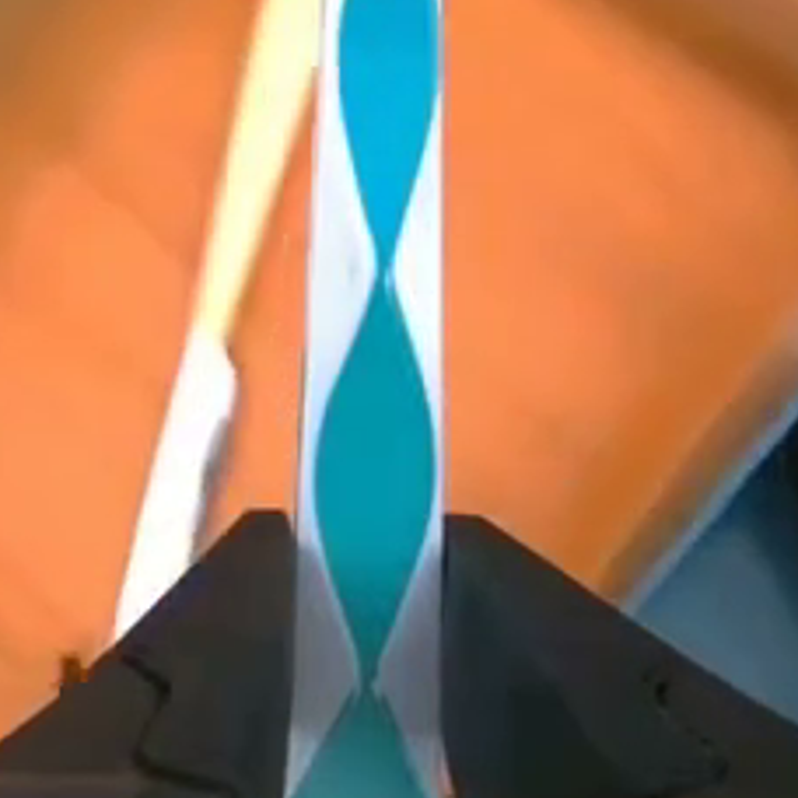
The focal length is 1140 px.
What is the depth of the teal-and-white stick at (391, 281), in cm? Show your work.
Actual size ~ 1.1 cm
Edges: (309, 280), (438, 282)
Apparent size = sqrt((438 - 309)**2 + (282 - 280)**2) = 129 px
Distance = focal length * actual size / apparent size = 1140 * 1.1 / 129 = 9.7 cm
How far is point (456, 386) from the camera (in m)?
0.29
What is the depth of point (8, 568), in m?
0.31
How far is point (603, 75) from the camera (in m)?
0.30
